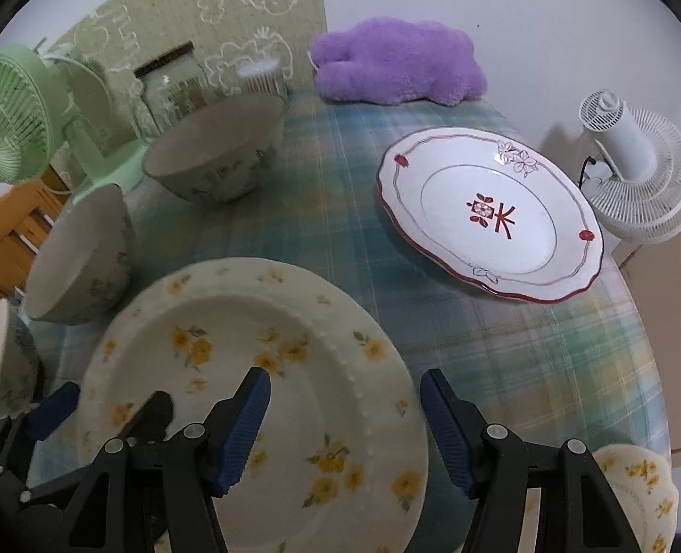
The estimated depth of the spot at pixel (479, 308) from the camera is 16.5cm.
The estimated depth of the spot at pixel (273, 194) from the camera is 23.8cm.
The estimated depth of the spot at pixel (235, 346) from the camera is 15.5cm.
